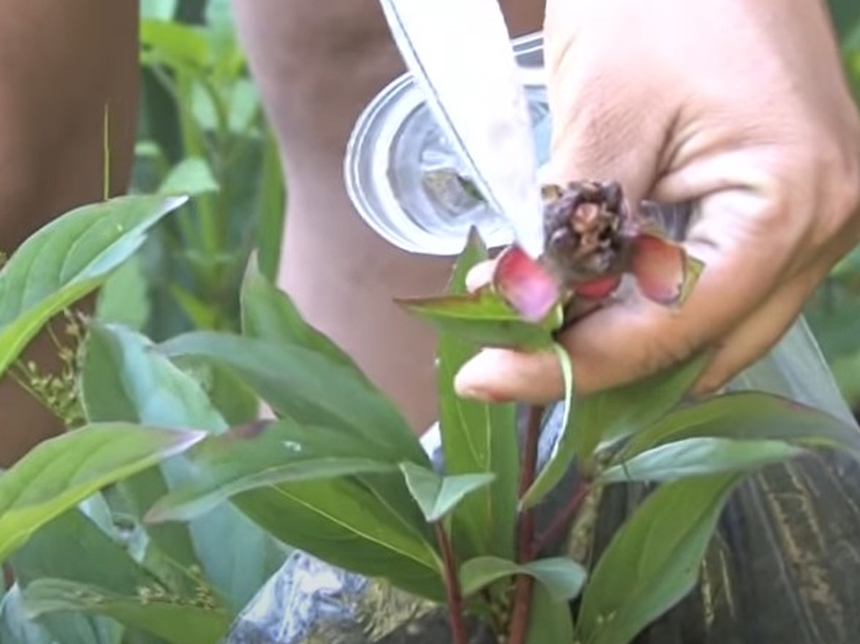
width (the green leaf at (x=478, y=438)) (centimeters) = 1.8
camera depth of the green leaf at (x=478, y=438) (centimeters) = 77.7
